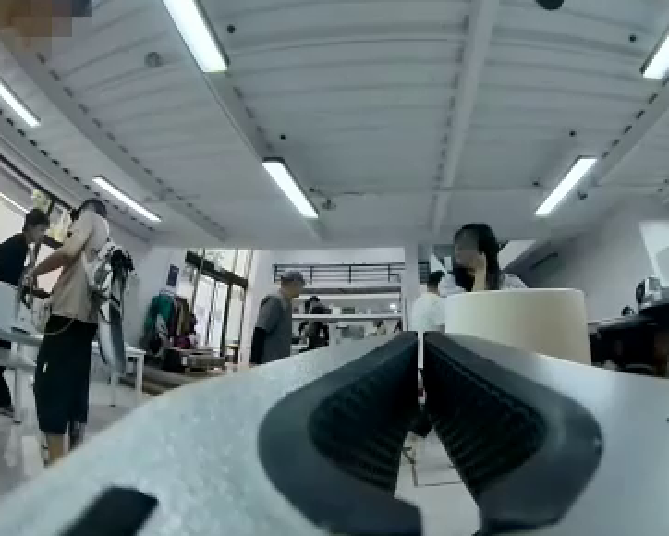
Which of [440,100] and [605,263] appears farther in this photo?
[605,263]

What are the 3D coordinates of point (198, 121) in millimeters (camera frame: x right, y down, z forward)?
(-1416, -1344, 2521)

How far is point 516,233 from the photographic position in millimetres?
4283

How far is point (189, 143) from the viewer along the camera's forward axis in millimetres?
2874

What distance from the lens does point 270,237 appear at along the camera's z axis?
5.393 meters

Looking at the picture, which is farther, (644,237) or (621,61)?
(644,237)

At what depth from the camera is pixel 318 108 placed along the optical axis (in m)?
2.215

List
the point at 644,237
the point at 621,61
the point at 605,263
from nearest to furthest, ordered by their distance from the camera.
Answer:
the point at 621,61
the point at 644,237
the point at 605,263

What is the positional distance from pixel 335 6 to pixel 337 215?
10.333 ft

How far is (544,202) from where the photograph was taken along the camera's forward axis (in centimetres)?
257.6

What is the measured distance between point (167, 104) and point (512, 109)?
324.8 centimetres

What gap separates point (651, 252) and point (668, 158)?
1.511 meters

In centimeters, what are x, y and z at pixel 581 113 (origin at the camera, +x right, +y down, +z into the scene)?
(229.6, -139.3, 167.5)

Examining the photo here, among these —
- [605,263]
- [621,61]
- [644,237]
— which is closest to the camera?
[621,61]

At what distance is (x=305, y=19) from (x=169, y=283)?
656.4cm

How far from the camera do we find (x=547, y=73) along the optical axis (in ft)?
4.571

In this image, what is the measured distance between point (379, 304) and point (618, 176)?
404.2 cm

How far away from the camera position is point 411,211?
4.031 m

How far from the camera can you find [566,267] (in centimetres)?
440.3

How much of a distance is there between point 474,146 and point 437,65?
1104 mm

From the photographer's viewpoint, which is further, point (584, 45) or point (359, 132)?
point (359, 132)

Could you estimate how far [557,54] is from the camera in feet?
3.987

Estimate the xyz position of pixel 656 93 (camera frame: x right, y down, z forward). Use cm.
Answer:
(299.1, -151.6, 112.9)
